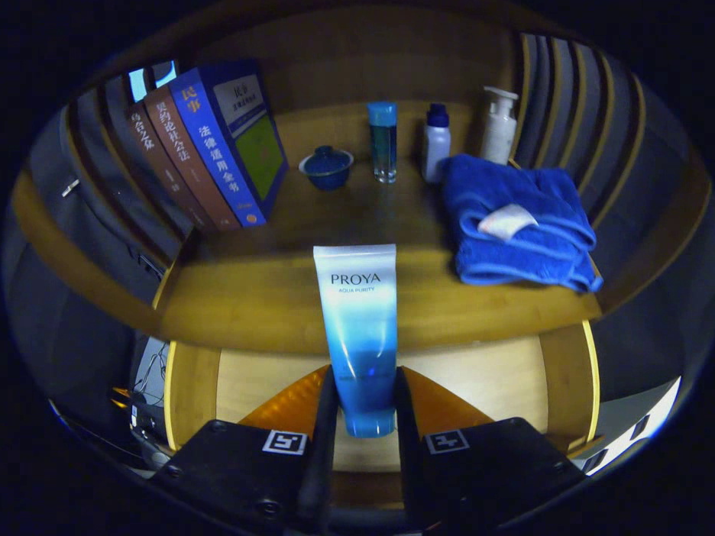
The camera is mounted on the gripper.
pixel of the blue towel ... (x=523, y=220)
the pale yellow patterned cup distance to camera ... No pale yellow patterned cup in this image
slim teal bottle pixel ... (x=383, y=138)
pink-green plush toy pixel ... No pink-green plush toy in this image
